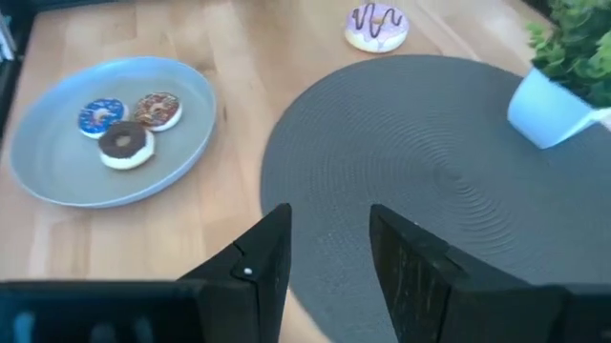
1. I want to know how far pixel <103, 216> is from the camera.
Roughly 27.3 cm.
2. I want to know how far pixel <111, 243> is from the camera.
Roughly 25.9 cm.
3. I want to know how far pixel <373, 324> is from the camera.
Roughly 22.4 cm.
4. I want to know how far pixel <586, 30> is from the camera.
Roughly 23.9 cm.
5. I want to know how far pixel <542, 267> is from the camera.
Roughly 24.8 cm.
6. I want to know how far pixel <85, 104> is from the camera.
Roughly 33.9 cm.
